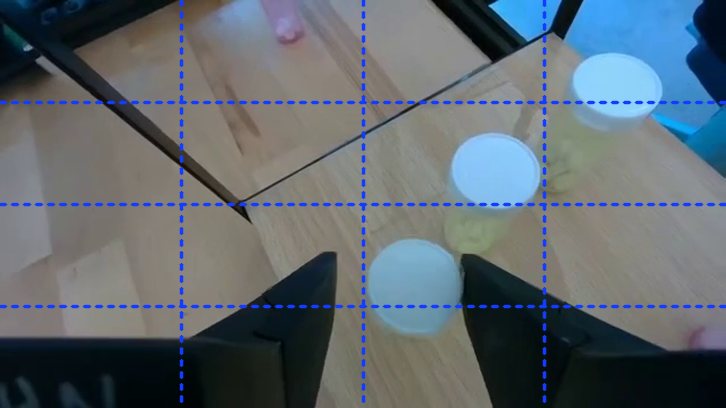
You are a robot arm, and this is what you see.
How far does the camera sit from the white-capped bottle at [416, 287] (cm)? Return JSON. {"estimate_cm": 10.0}
